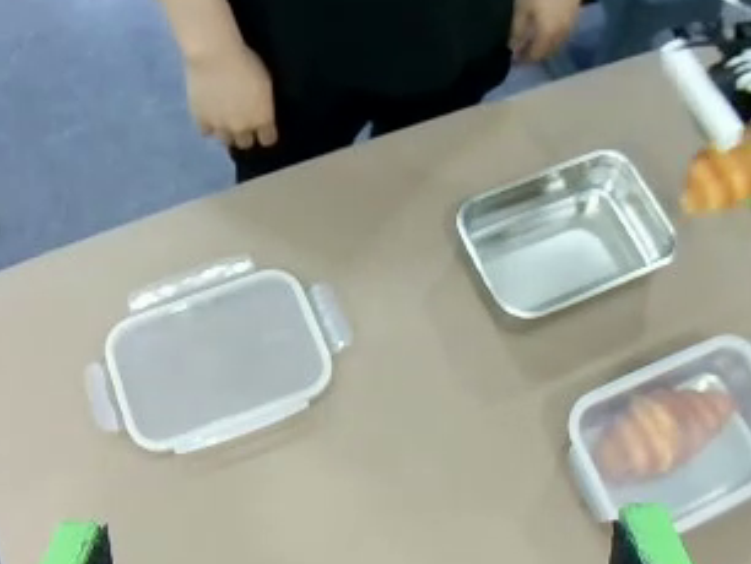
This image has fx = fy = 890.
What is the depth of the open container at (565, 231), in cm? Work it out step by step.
Real size ≈ 18.6 cm
Edge pixels: (474, 271), (656, 197)
Apparent size = √((656 − 474)² + (271 − 197)²) = 196 px
Distance = focal length × real size ÷ apparent size = 890 × 18.6 ÷ 196 = 84.5 cm
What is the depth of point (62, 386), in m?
0.765
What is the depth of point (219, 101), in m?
0.802
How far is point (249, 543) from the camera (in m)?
0.710
